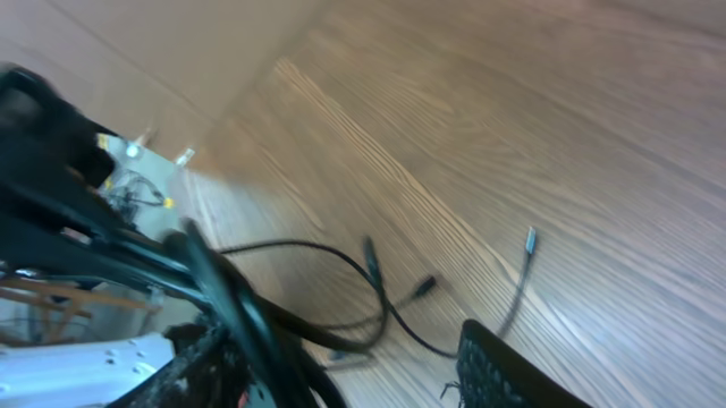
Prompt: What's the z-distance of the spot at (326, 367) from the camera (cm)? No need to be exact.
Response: 52 centimeters

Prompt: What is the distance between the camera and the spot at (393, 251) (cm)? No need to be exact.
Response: 54 centimeters

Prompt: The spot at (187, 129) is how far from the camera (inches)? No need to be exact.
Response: 34 inches

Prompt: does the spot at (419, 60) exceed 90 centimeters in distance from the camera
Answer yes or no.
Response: no

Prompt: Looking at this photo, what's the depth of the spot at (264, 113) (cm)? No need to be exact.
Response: 82 centimeters

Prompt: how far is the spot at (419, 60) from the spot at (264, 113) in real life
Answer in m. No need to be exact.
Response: 0.36 meters

